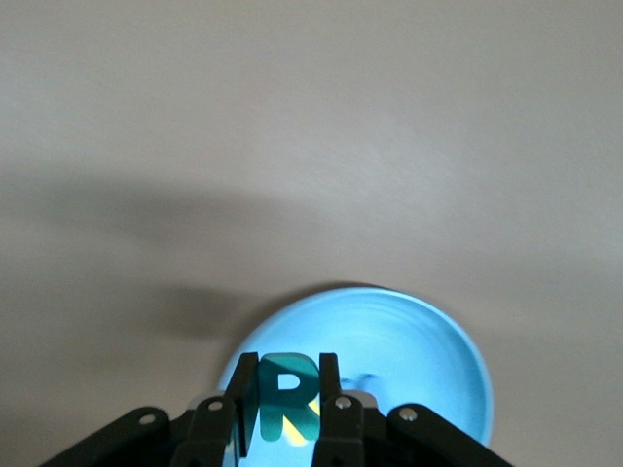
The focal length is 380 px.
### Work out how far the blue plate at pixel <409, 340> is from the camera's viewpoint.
About 27.8 centimeters.

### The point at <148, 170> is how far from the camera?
About 25.4 centimeters.

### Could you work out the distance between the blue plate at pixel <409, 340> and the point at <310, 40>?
About 22.4 centimeters.

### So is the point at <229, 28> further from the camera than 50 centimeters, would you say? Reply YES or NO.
NO.

